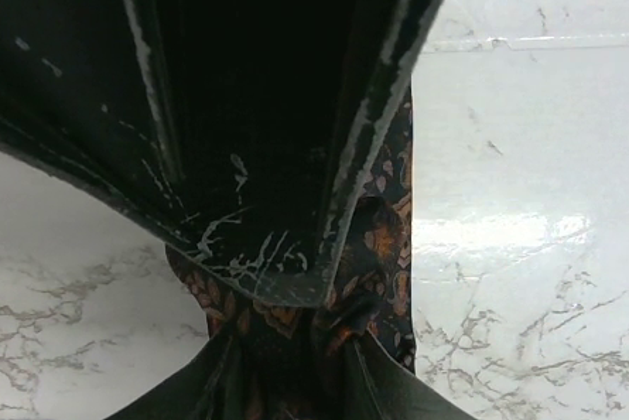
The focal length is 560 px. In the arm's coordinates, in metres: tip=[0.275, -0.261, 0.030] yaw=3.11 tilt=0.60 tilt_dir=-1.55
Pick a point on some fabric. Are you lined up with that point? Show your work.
Fabric: at (290, 345)
Where the gripper would land if it went straight down: (294, 326)
Gap right in the image: about 0.001 m
Gap up in the image: about 0.007 m (measured in the arm's xy plane; from this camera angle, the point appears below the landing spot)
Image right, in the arm's axes = (cos(yaw), sin(yaw)) = (cos(3.11), sin(3.11)) = (-1.000, 0.032)
Image up, in the arm's axes = (-sin(yaw), cos(yaw)) = (-0.032, -1.000)
Move = gap right * image right + gap up * image up = 0.001 * (-1.000, 0.032) + 0.007 * (-0.032, -1.000) = (-0.001, -0.007) m
Target = tip + move = (0.275, -0.261) + (-0.001, -0.007) = (0.274, -0.268) m
Distance to move = sqrt((-0.001)^2 + (-0.007)^2) = 0.007 m
Lined up (within 0.02 m)? 0.007 < 0.02, so yes
